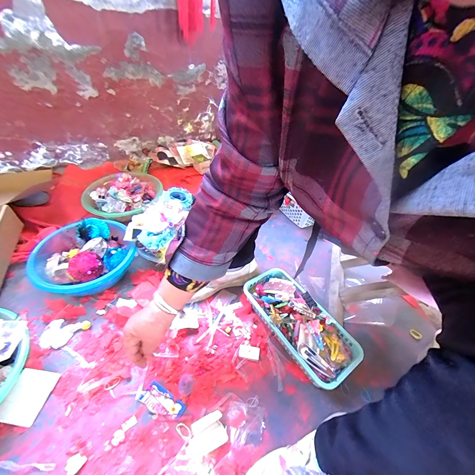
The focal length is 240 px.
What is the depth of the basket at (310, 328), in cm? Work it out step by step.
Opposite edges: (251, 279), (348, 376)
Actual size: about 30.4 cm
Size in pixels = sqrt((348 - 251)^2 + (376 - 279)^2) = 137 px
Distance from the camera = focal length * actual size / size in pixels = 240 * 30.4 / 137 = 53.3 cm
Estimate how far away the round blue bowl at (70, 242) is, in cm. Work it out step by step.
Opposite edges: (28, 257), (134, 256)
Actual size: about 26.1 cm
Size in pixels = sqrt((134 - 28)^2 + (257 - 256)^2) = 106 px
Distance from the camera = focal length * actual size / size in pixels = 240 * 26.1 / 106 = 59.1 cm
